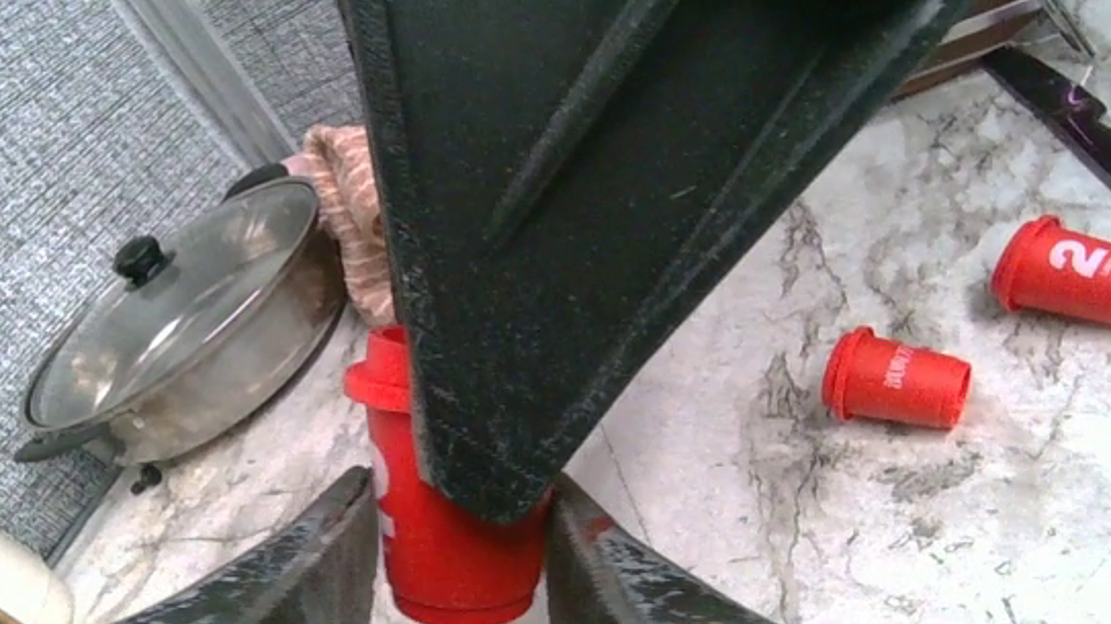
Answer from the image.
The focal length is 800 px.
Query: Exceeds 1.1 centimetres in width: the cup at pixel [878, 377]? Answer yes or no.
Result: yes
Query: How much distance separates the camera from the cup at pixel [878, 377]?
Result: 28.7 centimetres or so.
